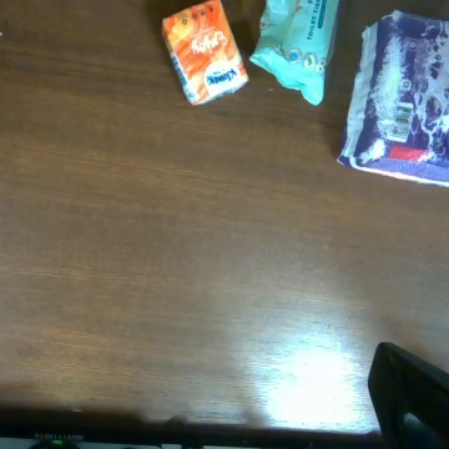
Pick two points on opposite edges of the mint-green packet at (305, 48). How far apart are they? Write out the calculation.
Physical size ≈ 6.3 cm
Endpoints: (259, 40), (331, 53)
Size in the image = sqrt((331 - 259)^2 + (53 - 40)^2) = 73 px
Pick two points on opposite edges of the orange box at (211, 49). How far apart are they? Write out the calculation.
Physical size ≈ 5.5 cm
Endpoints: (173, 63), (234, 41)
Size in the image = sqrt((234 - 173)^2 + (63 - 41)^2) = 65 px
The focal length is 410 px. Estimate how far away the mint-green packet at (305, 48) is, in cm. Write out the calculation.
Depth = focal length * physical size / size in the image = 410 * 6.3 / 73 = 35.4 cm
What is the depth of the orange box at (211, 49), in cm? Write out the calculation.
Depth = focal length * physical size / size in the image = 410 * 5.5 / 65 = 34.7 cm
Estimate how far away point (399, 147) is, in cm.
34.8
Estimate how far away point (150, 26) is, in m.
0.36
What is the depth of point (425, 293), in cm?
43.8
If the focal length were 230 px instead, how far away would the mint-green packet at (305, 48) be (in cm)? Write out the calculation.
Depth = focal length * physical size / size in the image = 230 * 6.3 / 73 = 19.8 cm
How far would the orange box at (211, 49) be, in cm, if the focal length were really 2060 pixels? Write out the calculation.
Depth = focal length * physical size / size in the image = 2060 * 5.5 / 65 = 174.3 cm
